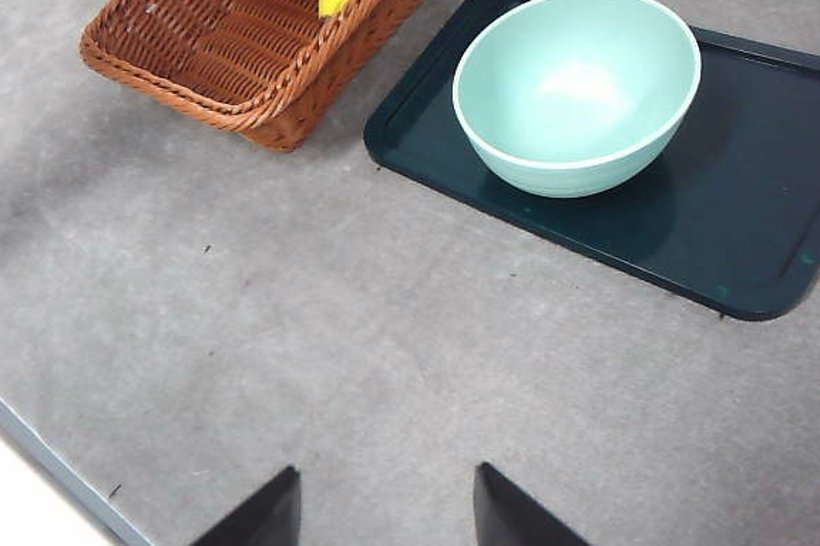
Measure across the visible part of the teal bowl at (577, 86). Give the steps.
Actual size ≈ 11.9 cm
Edges: (471, 143), (690, 34)
Apparent size = √((690 - 471)² + (143 - 34)²) = 245 px
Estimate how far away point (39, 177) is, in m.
0.49
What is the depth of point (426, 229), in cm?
38.0
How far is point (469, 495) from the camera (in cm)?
30.6
